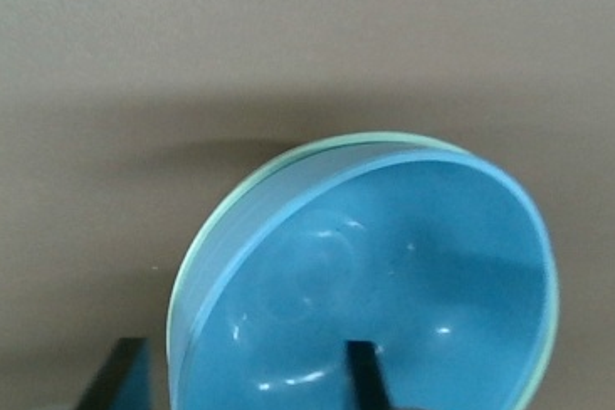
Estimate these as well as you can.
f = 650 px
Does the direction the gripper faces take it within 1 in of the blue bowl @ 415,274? no
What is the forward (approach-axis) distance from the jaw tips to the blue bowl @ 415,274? around 3.0 in
